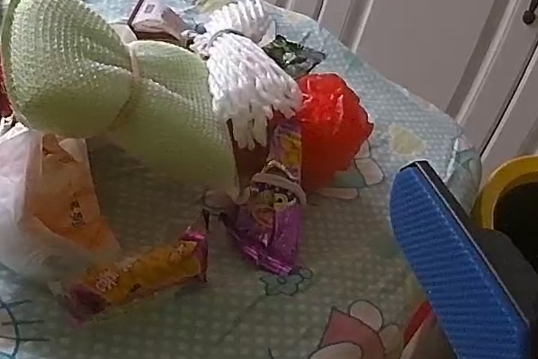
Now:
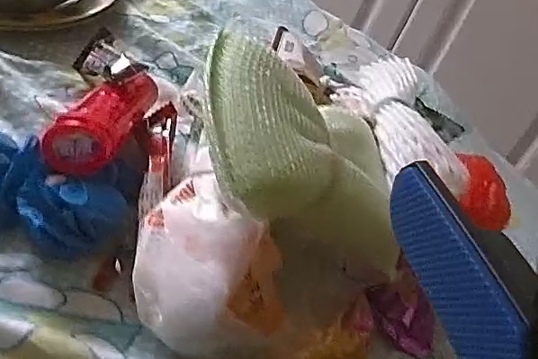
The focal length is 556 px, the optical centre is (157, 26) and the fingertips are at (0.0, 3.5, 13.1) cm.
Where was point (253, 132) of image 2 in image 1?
[34, 58]
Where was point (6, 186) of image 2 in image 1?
out of view
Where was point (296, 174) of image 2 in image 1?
[83, 91]
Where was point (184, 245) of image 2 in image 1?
out of view
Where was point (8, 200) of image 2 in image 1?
out of view
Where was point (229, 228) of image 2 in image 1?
[23, 143]
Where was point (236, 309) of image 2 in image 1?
[49, 222]
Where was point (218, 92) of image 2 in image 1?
[10, 31]
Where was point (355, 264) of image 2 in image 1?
[211, 194]
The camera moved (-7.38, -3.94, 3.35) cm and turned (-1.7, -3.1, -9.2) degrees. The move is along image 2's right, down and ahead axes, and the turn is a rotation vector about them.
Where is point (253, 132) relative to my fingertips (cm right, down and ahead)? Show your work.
Same point in image 1: (34, 58)
Lens distortion: small
Without the rotation = (34, 58) rotated by (1.7, 3.1, 9.2) degrees = (63, 24)
Disparity in x = 63 - 253 = -190 px
Pixels from centre = 63 - 157 = -94 px
Depth = (focal length * move right - pixels from centre * move ahead) / disparity = (556 * (-7.38) - (-94) * 3.35) / (-190) = (-4103.28 - (-314.9)) / (-190) = -3788.38 / (-190) = 19.9 cm
Right of the camera = (x - centre x) * depth / focal length = (253 - 157) * 19.9 / 556 = 3.4 cm
Down from the camera = (y - centre y) * depth / focal length = (132 - 26) * 19.9 / 556 = 3.8 cm
Offset = (right, down, depth) - fingertips = (3.4, 3.8, 19.9) - (0.0, 3.5, 13.1) = (3.4, 0.3, 6.8) cm
Between the fingers? no
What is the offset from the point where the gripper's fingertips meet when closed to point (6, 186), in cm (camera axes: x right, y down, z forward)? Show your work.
Same point in image 1: out of view, so can't triangulate
Depth ≈ 24.0 cm
Right of the camera ≈ -6.9 cm
Down from the camera ≈ 7.3 cm
Offset = (right, down, depth) - fingertips = (-6.9, 7.3, 24.0) - (0.0, 3.5, 13.1) = (-6.9, 3.8, 10.9) cm
Between the fingers? no
